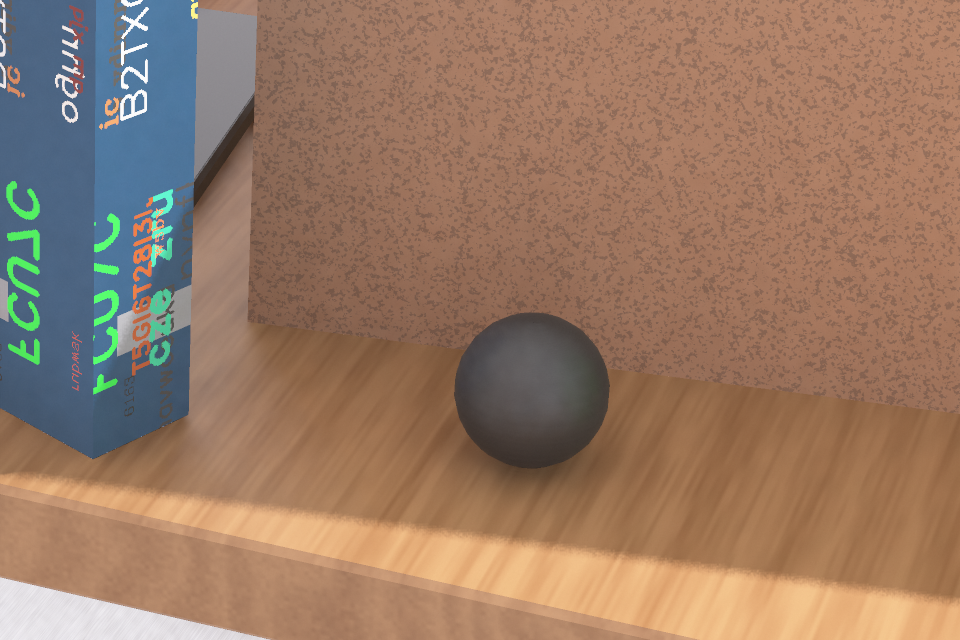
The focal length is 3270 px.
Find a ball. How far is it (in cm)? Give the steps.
Position in the image: (532, 390)
Opposite edges: (462, 355), (601, 424)
Size in pixels = √((601 - 462)² + (424 - 355)²) = 155 px
True size ≈ 4.2 cm
Distance from the camera = focal length × true size / size in pixels = 3270 × 4.2 / 155 = 88.6 cm
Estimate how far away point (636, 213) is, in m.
0.933
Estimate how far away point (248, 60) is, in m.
1.118
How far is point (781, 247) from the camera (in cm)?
93.1
